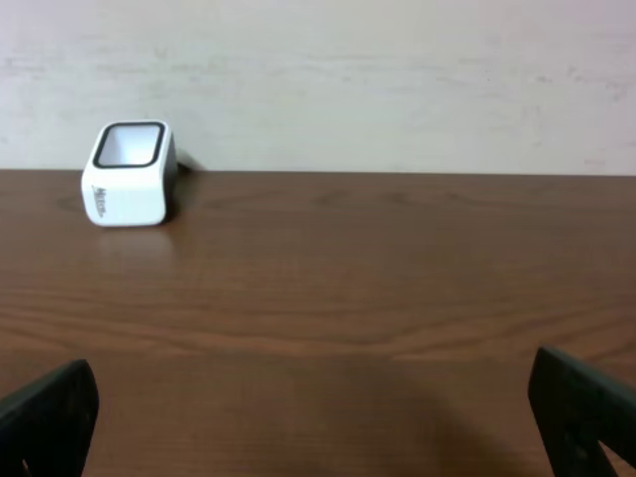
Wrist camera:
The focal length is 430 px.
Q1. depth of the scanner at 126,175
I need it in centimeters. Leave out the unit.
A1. 44.9

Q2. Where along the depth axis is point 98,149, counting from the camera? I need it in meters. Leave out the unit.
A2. 0.479

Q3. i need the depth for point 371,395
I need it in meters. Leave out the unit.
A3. 0.288

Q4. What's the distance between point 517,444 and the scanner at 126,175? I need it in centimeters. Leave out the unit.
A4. 41.9

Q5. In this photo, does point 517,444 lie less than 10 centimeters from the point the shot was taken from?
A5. no

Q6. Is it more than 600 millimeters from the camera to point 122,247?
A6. no

